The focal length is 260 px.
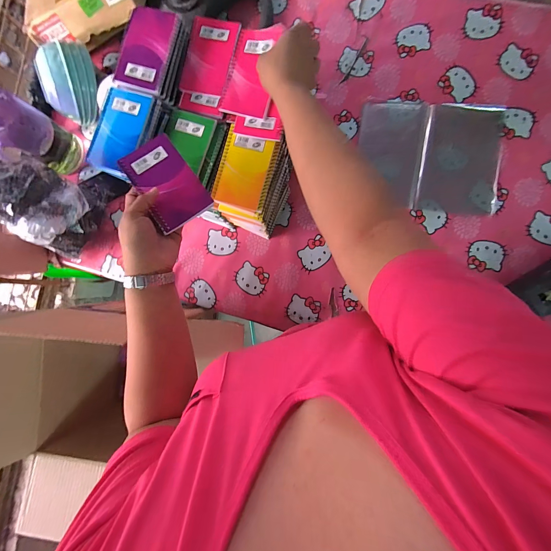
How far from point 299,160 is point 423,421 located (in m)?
0.29

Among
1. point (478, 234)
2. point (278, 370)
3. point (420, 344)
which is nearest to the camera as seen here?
point (420, 344)

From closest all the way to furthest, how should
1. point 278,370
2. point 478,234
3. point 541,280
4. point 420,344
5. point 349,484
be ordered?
point 349,484 < point 420,344 < point 278,370 < point 541,280 < point 478,234

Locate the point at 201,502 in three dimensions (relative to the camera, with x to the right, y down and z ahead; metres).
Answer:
(-0.050, 0.152, 0.174)

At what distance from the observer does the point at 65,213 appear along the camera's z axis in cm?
60.4

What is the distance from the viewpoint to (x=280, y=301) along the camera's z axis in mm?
655

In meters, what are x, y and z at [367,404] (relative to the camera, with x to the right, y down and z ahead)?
(0.060, 0.084, 0.169)

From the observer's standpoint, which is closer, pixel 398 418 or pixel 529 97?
pixel 398 418

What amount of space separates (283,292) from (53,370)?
53.2cm

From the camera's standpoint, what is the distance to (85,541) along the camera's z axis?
0.18 metres

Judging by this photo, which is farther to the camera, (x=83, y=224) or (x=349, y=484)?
(x=83, y=224)

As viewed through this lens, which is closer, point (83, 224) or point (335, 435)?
point (335, 435)

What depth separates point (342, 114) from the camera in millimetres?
647

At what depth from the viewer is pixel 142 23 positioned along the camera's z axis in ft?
1.42

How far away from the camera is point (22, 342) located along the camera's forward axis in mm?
499

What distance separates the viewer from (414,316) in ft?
0.62

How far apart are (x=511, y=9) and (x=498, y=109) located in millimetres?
227

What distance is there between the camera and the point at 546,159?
1.957ft

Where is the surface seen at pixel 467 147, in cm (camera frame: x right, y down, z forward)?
(44.8, -29.8, 60.7)

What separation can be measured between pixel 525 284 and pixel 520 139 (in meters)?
0.34

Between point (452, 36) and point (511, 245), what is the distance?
1.675 ft

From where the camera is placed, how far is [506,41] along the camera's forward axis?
0.60m

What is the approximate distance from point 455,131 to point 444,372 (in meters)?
0.68
